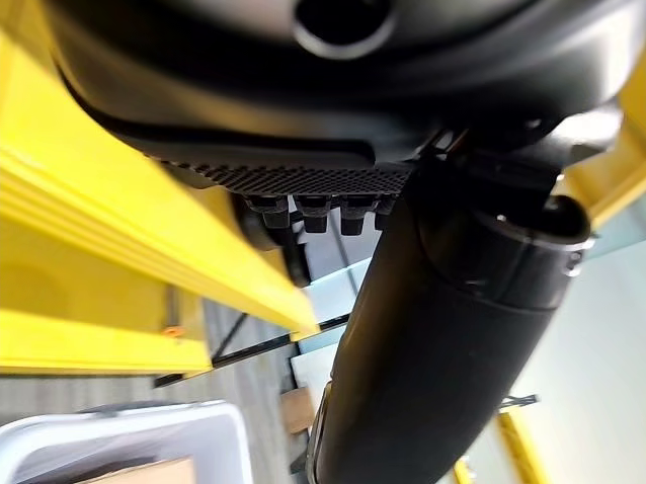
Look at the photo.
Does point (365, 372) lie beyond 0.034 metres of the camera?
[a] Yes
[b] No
a

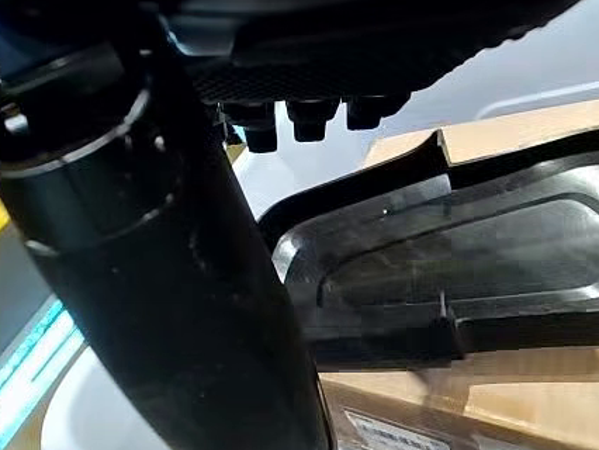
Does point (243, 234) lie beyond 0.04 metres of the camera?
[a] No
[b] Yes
b

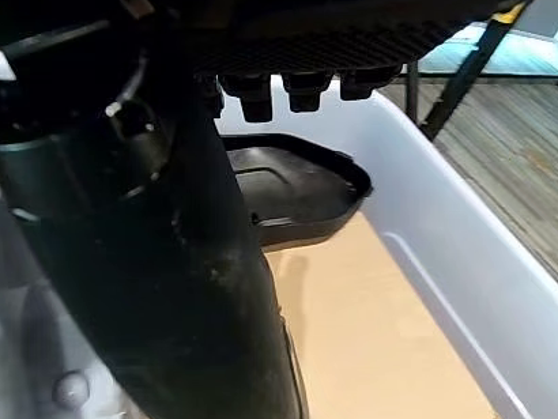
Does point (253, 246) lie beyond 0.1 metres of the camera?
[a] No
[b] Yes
a

